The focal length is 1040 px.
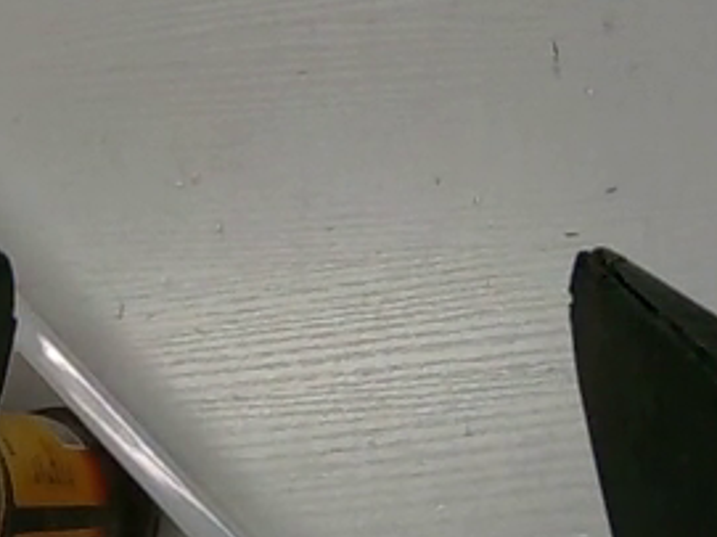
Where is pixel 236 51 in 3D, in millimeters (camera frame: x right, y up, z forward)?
(-48, 86, 403)

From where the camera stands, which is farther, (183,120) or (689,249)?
(183,120)

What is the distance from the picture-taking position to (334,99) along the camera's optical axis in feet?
1.289

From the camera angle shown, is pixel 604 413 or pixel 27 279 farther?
pixel 27 279

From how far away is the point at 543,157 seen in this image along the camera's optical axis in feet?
1.237

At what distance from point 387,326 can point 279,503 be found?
70mm

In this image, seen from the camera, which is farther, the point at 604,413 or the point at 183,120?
the point at 183,120

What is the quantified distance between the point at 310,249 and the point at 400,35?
92 mm

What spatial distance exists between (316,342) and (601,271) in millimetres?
238

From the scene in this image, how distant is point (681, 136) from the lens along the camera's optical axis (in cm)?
37.3

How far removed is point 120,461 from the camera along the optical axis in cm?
32.0

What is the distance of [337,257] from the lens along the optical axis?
0.376 m

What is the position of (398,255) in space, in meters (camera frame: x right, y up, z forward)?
(0.014, 0.005, 0.374)

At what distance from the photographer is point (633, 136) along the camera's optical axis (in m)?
0.375

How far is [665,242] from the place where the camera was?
364 millimetres

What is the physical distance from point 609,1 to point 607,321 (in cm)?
28.7

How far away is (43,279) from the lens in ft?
1.271
